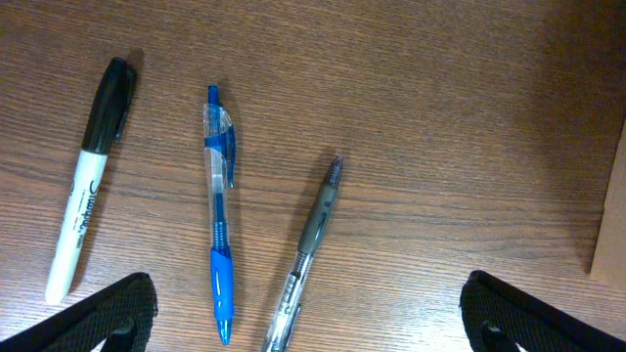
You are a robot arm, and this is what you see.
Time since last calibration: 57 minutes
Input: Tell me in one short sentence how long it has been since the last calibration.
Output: It has been 57 minutes since the last calibration.
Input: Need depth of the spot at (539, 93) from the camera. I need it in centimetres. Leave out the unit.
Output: 19.1
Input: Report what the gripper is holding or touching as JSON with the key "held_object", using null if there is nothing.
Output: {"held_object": null}
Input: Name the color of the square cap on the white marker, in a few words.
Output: The cap is black and rounded, not square.
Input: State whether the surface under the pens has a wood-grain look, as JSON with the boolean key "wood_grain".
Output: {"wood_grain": true}
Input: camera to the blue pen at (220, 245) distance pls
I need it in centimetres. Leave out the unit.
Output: 17.2
